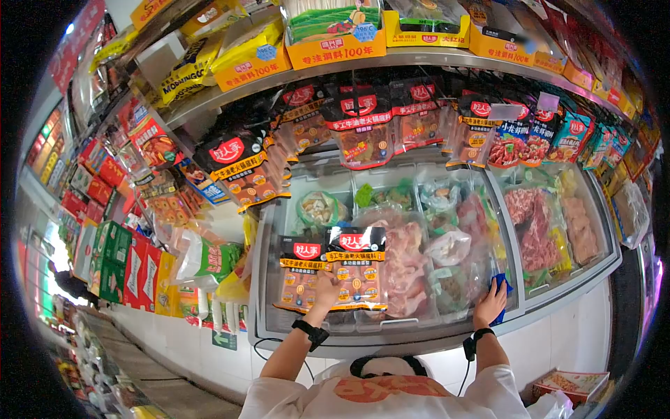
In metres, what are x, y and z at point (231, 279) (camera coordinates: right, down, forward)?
(-0.402, 0.260, 0.678)

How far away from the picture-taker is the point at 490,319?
0.452m

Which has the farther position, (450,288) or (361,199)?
(361,199)

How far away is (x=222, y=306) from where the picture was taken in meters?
1.071

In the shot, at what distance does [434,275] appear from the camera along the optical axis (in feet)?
2.308

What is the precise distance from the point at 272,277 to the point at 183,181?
48.2cm

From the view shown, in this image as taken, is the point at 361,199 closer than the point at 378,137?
No

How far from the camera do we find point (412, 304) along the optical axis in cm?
69.4

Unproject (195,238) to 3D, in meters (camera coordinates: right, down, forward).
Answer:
(-0.646, 0.137, 0.784)

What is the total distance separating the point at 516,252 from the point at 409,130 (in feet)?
1.776

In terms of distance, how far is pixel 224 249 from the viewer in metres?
0.923

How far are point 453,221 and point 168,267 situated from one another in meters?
1.528

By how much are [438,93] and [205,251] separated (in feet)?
3.419

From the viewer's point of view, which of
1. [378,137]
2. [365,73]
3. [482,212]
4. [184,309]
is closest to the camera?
[365,73]

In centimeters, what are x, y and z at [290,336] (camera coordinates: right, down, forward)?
(-11.1, 27.7, 39.1)

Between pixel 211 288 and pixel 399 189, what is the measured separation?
108.0 centimetres

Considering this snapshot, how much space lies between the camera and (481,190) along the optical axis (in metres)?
0.815

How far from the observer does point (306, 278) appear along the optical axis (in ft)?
2.063

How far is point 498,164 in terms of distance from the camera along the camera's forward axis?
0.562 metres

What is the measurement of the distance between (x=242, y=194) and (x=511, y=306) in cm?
95.3

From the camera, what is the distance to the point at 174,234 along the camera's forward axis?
44.72 inches

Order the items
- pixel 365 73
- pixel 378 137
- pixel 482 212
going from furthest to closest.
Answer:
pixel 482 212 > pixel 378 137 > pixel 365 73

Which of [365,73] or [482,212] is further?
[482,212]
